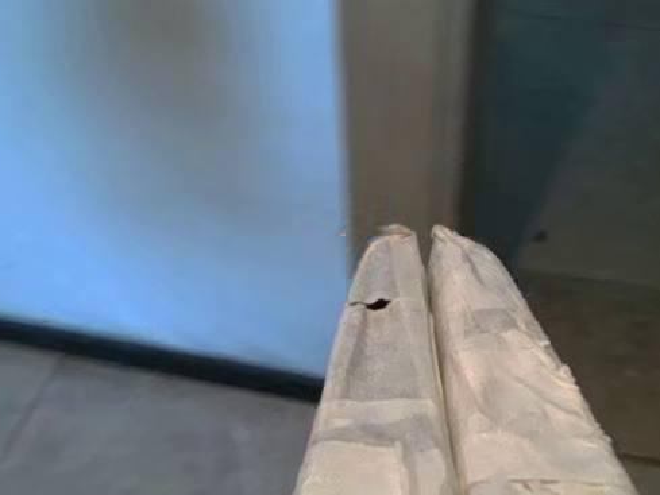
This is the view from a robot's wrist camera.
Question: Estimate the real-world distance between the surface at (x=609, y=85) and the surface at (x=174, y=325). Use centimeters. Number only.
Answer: 80.1

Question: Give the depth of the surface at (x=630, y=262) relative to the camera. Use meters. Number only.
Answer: 1.079

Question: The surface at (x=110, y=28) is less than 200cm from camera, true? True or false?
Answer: true

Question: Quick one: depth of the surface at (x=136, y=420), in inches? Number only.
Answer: 36.9

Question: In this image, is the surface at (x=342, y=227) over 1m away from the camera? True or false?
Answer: false

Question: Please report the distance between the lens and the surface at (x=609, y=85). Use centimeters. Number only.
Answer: 136.1

